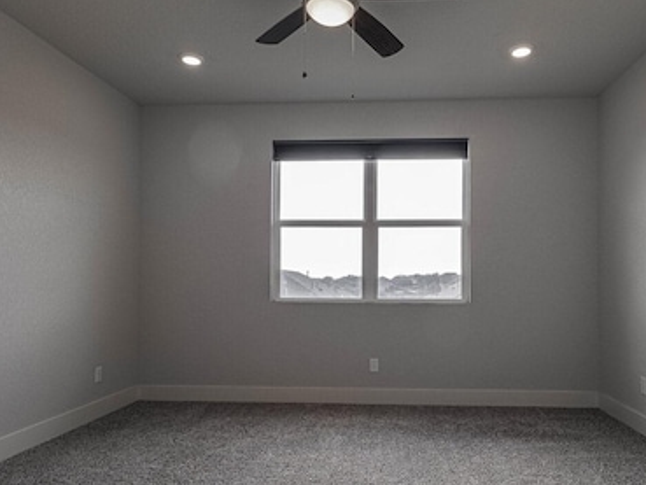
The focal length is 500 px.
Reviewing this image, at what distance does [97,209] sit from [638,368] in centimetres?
409

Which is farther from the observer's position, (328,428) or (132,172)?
(132,172)

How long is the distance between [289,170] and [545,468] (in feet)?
10.1

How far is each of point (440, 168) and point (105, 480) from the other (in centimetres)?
328

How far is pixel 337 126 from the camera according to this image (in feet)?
14.3

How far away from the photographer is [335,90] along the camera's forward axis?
4.10 meters

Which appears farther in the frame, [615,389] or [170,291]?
[170,291]

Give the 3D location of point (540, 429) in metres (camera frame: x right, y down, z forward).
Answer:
(1.50, 1.30, 3.22)

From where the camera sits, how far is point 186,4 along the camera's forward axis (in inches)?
117

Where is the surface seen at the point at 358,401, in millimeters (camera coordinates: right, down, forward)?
(303, 1352, 4100)

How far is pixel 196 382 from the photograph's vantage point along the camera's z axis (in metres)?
4.32

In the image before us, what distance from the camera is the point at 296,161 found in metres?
4.44

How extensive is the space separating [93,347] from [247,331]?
1.16 metres

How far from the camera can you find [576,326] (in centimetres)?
387

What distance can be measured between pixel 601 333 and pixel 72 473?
378cm

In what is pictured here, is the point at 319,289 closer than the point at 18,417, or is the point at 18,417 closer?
the point at 18,417

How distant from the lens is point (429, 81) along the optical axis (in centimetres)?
385

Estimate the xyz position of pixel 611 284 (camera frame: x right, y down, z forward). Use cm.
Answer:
(223, 32, 362)

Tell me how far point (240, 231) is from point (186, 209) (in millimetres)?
515

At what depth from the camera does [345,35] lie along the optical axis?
3208mm

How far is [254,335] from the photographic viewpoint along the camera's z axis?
4.29m
